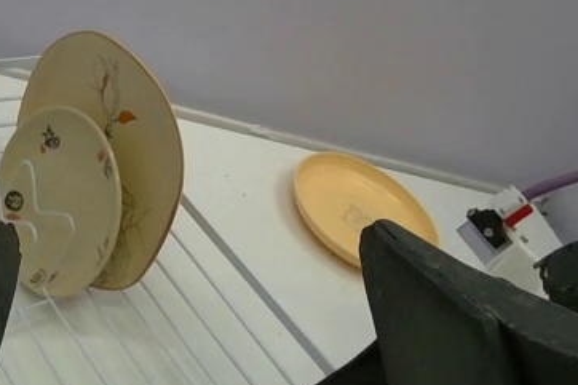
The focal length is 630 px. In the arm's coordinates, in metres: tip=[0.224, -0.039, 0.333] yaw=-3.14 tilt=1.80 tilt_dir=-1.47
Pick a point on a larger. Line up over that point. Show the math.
Larger: at (131, 146)
Spot straight below the gripper: below the picture
Gap right in the picture ≈ 0.011 m
Gap up in the picture ≈ 0.283 m
Picture right, in the arm's axes = (cos(yaw), sin(yaw)) = (cos(-3.14), sin(-3.14)) = (-1.000, -0.002)
Picture up, in the arm's axes = (-sin(yaw), cos(yaw)) = (0.002, -1.000)
Move = gap right × picture right + gap up × picture up = 0.011 × (-1.000, -0.002) + 0.283 × (0.002, -1.000) = (-0.010, -0.283) m
Goal = tip + move = (0.224, -0.039) + (-0.010, -0.283) = (0.214, -0.322) m
Length of the move = √((-0.010)² + (-0.283)²) = 0.283 m
Already lined up (within 0.02 m)? 0.283 ≥ 0.02, so no
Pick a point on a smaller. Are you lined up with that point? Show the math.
Smaller: at (58, 192)
Spot straight below the gripper: below the picture
Gap right in the picture ≈ -0.031 m
Gap up in the picture ≈ 0.286 m
Picture right, in the arm's axes = (cos(yaw), sin(yaw)) = (cos(-3.14), sin(-3.14)) = (-1.000, -0.002)
Picture up, in the arm's axes = (-sin(yaw), cos(yaw)) = (0.002, -1.000)
Move = gap right × picture right + gap up × picture up = -0.031 × (-1.000, -0.002) + 0.286 × (0.002, -1.000) = (0.032, -0.286) m
Goal = tip + move = (0.224, -0.039) + (0.032, -0.286) = (0.256, -0.325) m
Length of the move = √(0.032² + (-0.286)²) = 0.288 m
Lined up (within 0.02 m)? 0.288 ≥ 0.02, so no
